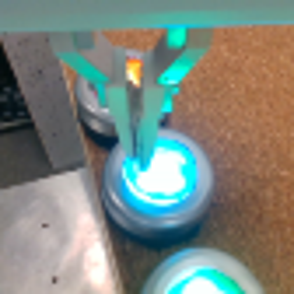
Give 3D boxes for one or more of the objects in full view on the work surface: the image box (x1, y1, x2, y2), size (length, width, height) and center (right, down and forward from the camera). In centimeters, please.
1. round silver push light: [102, 130, 214, 242], [6.6, 5.8, 4.3], [0.8, 2.9, 23.0] cm

